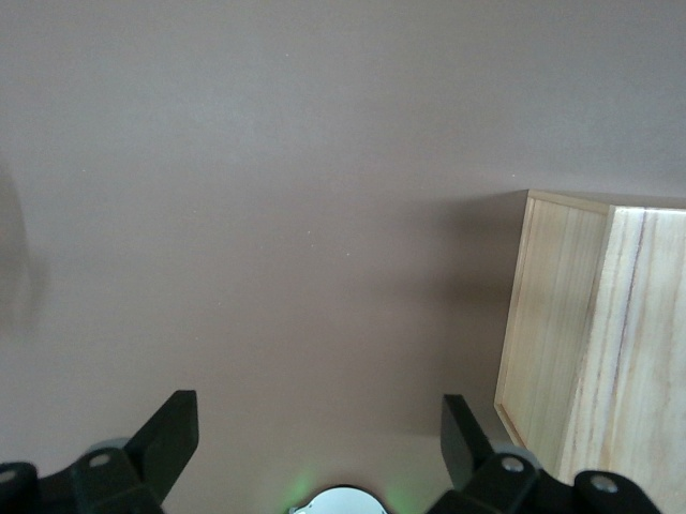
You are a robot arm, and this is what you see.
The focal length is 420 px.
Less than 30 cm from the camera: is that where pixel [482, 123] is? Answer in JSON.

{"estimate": false}

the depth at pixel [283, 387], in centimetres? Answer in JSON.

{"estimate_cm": 67.7}

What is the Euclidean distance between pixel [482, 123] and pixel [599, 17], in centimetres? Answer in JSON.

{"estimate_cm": 19.3}

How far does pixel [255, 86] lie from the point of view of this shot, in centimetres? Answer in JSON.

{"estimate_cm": 57.2}

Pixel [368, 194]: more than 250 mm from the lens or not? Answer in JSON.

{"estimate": true}

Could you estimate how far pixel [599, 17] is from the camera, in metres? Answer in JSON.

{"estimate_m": 0.535}

